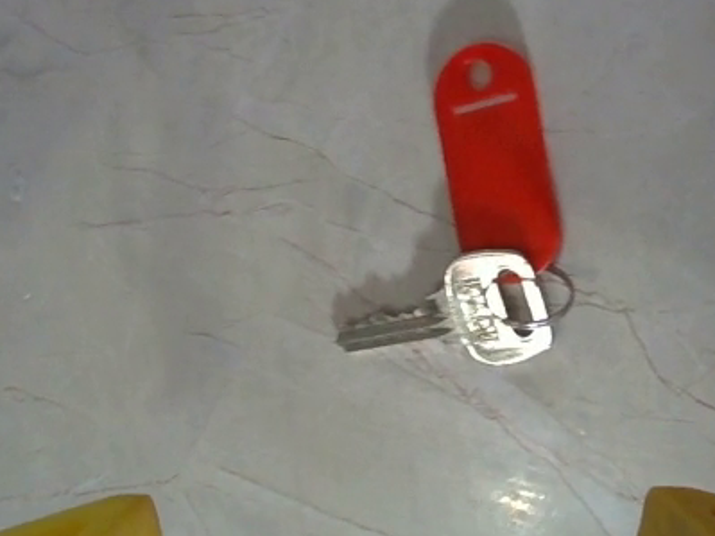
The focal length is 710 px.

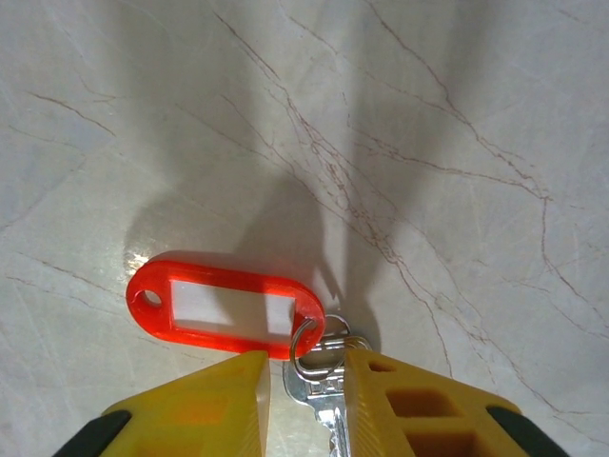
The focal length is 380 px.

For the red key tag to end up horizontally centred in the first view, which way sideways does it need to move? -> left
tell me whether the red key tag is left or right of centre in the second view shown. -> left
